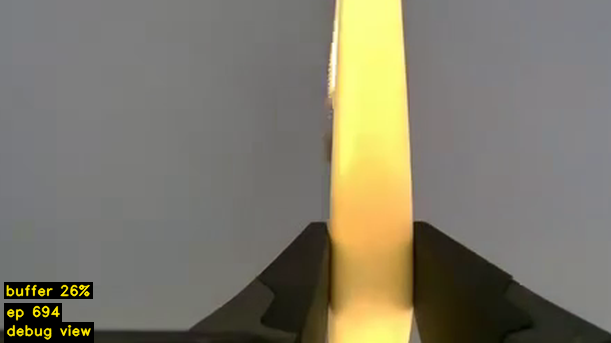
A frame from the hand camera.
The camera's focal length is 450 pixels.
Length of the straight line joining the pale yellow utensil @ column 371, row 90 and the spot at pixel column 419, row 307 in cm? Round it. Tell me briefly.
I get 5 centimeters.
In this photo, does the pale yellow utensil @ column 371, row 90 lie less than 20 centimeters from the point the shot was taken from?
Yes
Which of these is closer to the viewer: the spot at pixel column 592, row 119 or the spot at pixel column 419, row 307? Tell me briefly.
The nearer one is the spot at pixel column 419, row 307.
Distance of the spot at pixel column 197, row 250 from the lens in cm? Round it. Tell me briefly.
15 centimeters from the camera.
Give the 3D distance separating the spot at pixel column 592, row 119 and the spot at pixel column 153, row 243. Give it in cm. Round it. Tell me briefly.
Roughly 16 centimeters.
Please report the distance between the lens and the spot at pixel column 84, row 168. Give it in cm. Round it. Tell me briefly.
I'd say 14 centimeters.
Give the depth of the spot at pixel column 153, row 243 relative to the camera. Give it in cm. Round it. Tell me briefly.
About 15 centimeters.
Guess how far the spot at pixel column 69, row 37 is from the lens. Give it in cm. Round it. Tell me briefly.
Close to 13 centimeters.
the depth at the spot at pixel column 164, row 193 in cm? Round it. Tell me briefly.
It's about 14 centimeters away.
